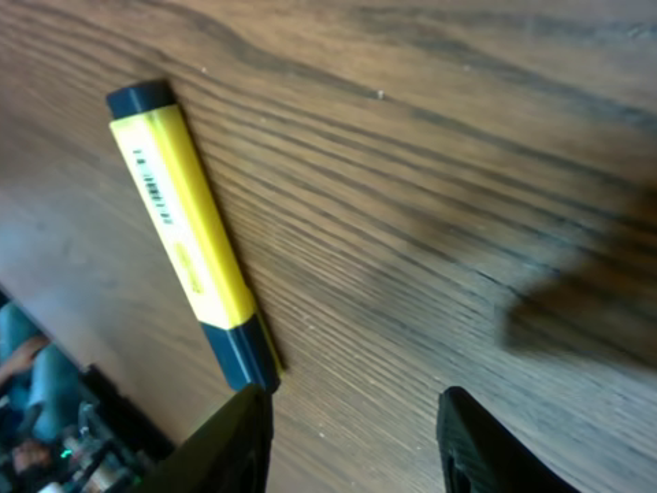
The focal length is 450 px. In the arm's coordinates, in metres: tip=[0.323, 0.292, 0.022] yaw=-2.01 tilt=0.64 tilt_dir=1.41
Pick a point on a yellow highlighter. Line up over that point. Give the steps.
Yellow highlighter: at (148, 125)
Spot straight below the gripper: (424, 329)
Gap right in the image ≈ -0.090 m
Gap up in the image ≈ 0.038 m
Image right, in the arm's axes = (cos(yaw), sin(yaw)) = (cos(-2.01), sin(-2.01)) = (-0.425, -0.905)
Image up, in the arm's axes = (-sin(yaw), cos(yaw)) = (0.905, -0.425)
Move = gap right × image right + gap up × image up = -0.090 × (-0.425, -0.905) + 0.038 × (0.905, -0.425) = (0.073, 0.065) m
Target = tip + move = (0.323, 0.292) + (0.073, 0.065) = (0.396, 0.357) m
Distance to move = √(0.073² + 0.065²) = 0.098 m
Lined up before moving (within 0.02 m)? 0.098 ≥ 0.02, so no
